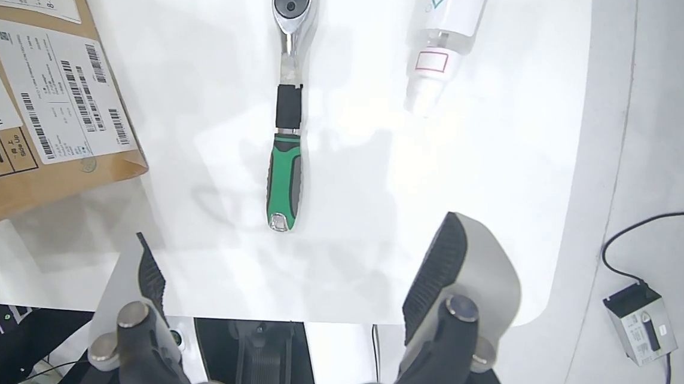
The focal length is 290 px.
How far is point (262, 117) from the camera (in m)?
0.253
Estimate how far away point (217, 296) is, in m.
0.325
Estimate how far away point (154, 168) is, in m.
0.293
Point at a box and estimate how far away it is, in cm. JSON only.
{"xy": [28, 123], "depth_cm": 18.6}
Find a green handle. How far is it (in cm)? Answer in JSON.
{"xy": [284, 182], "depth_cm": 24.2}
